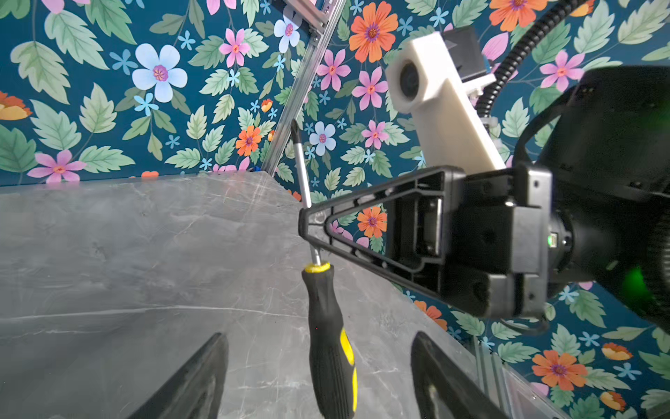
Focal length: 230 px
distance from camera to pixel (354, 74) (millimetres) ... 600
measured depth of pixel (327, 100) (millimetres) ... 649
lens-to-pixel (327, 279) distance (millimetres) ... 132
